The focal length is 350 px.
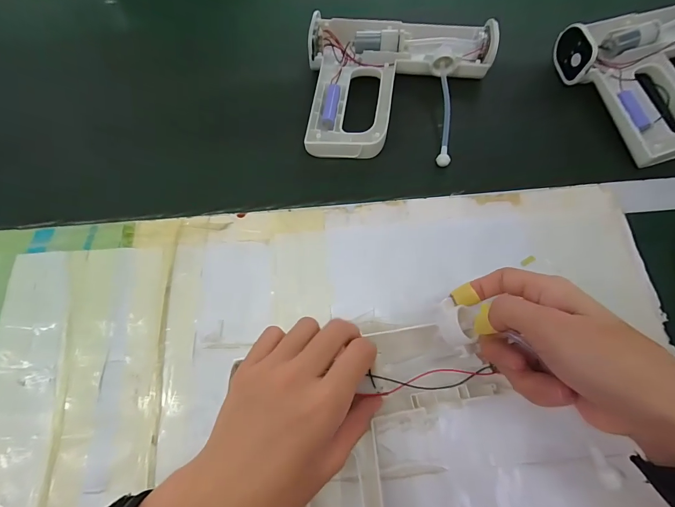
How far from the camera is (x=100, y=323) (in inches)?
12.06

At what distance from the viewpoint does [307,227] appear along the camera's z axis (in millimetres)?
339

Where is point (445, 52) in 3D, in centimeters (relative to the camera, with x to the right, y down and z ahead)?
(12.3, -23.0, 40.0)

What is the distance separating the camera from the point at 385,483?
0.264 m

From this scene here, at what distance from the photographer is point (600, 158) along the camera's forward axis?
39.7cm

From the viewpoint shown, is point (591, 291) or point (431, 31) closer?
point (591, 291)

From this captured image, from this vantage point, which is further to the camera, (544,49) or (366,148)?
(544,49)

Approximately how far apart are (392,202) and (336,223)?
0.060m

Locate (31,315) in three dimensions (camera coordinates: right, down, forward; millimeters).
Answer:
(-274, 55, 307)

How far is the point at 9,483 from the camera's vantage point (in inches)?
10.48

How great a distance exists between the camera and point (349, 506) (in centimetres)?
26.3

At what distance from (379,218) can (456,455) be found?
0.208 metres

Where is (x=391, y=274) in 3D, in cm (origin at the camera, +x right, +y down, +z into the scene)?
(4.9, 1.9, 32.2)

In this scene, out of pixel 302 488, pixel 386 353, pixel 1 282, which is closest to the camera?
pixel 302 488

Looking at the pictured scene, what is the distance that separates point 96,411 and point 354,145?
337mm

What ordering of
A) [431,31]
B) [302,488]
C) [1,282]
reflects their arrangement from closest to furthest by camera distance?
[302,488] → [1,282] → [431,31]

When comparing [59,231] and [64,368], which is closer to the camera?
[64,368]

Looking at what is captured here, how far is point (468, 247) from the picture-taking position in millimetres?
332

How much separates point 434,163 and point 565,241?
150mm

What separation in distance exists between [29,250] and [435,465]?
410 millimetres

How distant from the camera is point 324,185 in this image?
0.394 meters

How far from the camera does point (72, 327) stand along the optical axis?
0.996ft

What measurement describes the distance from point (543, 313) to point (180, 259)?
294 mm
